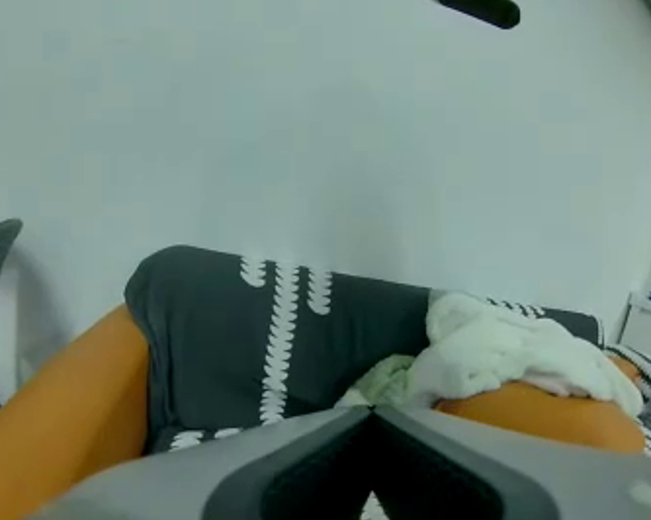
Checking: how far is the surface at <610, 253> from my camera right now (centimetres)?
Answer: Approximately 92.7 cm.
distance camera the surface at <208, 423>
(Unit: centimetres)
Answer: Approximately 45.2 cm.
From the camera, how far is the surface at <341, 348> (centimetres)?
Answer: Approximately 54.4 cm.
